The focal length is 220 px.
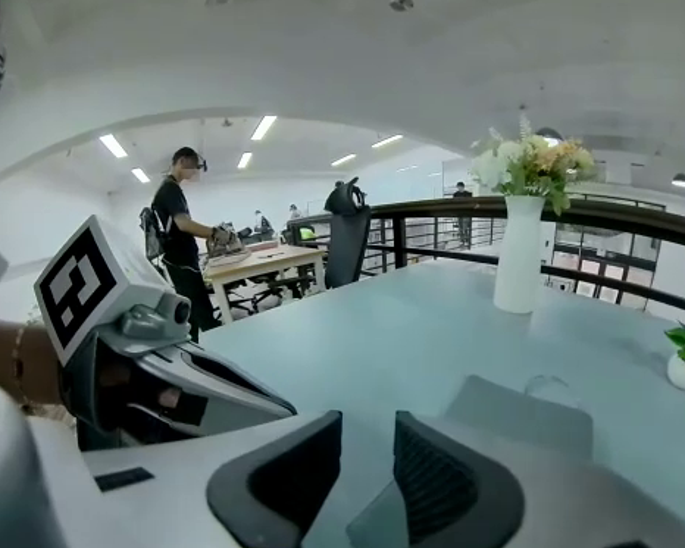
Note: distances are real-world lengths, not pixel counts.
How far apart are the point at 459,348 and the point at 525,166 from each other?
0.345m

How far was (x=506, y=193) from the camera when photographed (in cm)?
35.5

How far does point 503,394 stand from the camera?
0.615 feet

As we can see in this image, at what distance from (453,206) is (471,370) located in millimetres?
745

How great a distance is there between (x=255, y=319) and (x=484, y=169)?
0.590 metres

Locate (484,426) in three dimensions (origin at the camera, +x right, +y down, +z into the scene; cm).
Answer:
(13.5, 14.6, 15.8)

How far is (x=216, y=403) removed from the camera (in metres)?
0.107

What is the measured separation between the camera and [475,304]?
1.442 ft

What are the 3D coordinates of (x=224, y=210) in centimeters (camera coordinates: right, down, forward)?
(-278.6, -152.0, 501.9)

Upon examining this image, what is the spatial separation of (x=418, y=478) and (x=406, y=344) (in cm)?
28.9

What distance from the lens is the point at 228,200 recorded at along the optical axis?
5031 millimetres

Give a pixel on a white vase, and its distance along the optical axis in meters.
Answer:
(519, 249), 0.357 meters

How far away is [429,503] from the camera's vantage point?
5.3 cm

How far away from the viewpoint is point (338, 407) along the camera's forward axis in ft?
0.761

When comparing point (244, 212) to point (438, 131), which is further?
point (244, 212)

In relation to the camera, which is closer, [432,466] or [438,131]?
[432,466]

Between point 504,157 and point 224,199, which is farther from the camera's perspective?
point 224,199

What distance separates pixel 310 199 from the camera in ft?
19.018
